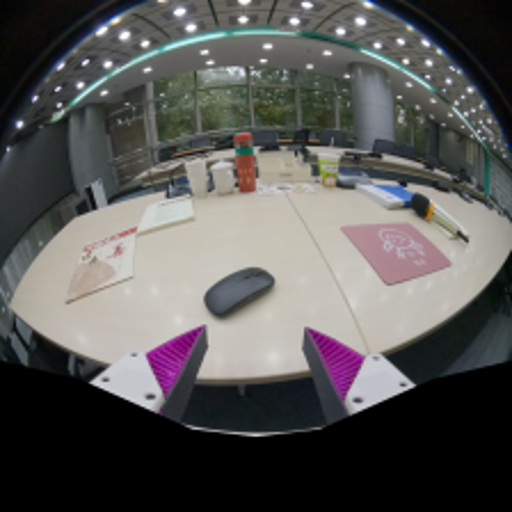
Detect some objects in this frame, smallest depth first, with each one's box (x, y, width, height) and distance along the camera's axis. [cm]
black computer mouse: [203, 267, 71, 48], 27.6 cm
pink mouse pad: [343, 224, 107, 62], 35.6 cm
illustrated paper booklet: [66, 226, 71, 76], 39.2 cm
blue and white book: [357, 185, 54, 23], 59.2 cm
illustrated paper booklet: [137, 194, 57, 41], 60.8 cm
red bottle: [233, 133, 23, 59], 61.5 cm
white mug: [185, 160, 23, 39], 64.3 cm
green and white cup: [318, 153, 20, 34], 64.4 cm
white mug: [210, 162, 25, 32], 65.4 cm
illustrated paper booklet: [256, 183, 59, 14], 72.9 cm

